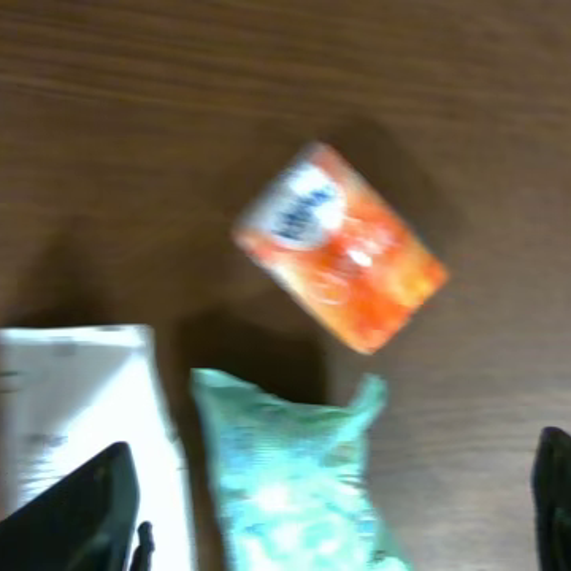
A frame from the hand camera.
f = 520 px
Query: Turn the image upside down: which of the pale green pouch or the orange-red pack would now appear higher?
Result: the pale green pouch
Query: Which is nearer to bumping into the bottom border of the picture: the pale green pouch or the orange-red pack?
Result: the pale green pouch
